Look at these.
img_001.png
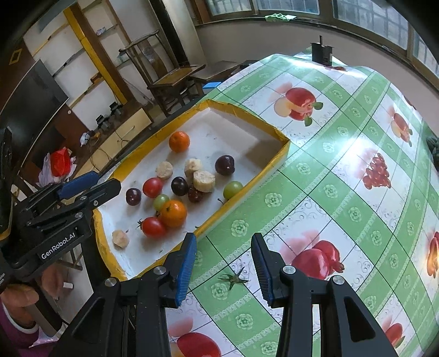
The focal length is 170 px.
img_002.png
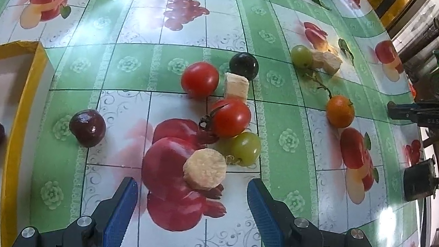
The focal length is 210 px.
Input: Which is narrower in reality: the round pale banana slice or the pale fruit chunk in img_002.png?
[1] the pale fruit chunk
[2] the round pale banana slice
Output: [1] the pale fruit chunk
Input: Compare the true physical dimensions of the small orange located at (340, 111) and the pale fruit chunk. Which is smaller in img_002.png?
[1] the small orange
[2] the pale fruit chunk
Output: [2] the pale fruit chunk
